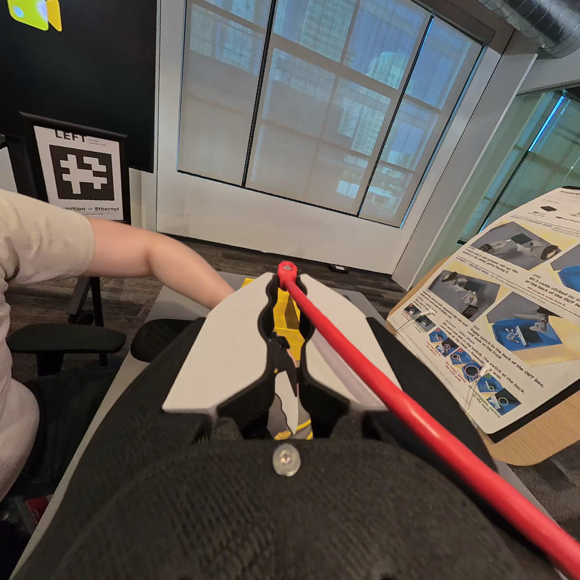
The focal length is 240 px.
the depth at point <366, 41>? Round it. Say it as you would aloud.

two hundred forty-three centimetres

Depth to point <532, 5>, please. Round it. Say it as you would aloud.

one hundred ninety-three centimetres

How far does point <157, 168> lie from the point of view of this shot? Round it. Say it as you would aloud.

two hundred fifty-three centimetres

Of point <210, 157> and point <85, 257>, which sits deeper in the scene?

point <210, 157>

